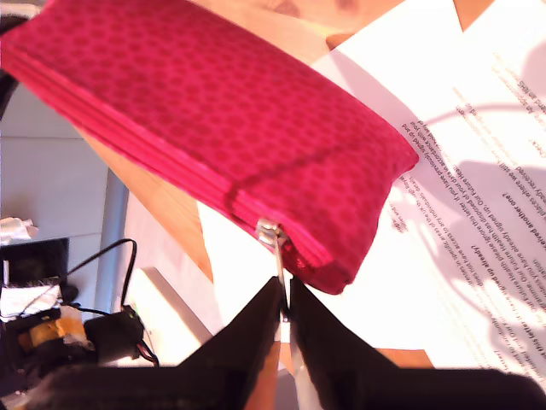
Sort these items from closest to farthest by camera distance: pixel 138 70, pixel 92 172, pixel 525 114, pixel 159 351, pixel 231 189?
pixel 231 189, pixel 138 70, pixel 525 114, pixel 159 351, pixel 92 172

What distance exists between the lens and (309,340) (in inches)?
3.52

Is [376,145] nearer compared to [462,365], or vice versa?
[376,145]

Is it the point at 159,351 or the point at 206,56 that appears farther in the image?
the point at 159,351

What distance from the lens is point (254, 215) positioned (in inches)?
5.41

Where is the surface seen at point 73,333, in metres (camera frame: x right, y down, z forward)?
(-0.249, 0.154, 0.472)

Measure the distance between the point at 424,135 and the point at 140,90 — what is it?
0.523 feet

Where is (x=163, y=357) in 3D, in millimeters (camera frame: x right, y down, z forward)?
(-152, 198, 513)

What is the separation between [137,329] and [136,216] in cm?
241.0

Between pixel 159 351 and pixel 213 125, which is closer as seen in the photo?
pixel 213 125

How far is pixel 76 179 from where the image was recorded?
2572mm

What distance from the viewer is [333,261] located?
12.8 centimetres

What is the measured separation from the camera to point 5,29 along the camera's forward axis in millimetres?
169

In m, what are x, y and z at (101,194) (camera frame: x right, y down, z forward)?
(-1.253, -0.091, 2.734)

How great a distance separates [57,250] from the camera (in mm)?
2814

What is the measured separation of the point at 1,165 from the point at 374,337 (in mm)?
2635

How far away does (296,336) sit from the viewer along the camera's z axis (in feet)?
0.347

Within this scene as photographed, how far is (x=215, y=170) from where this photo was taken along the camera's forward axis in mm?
141

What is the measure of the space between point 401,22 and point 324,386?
0.743 ft

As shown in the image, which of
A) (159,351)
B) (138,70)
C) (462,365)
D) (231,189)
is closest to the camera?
(231,189)

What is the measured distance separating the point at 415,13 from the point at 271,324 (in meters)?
0.210

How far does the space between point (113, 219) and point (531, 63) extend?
3.071 meters

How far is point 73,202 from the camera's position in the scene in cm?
264.4
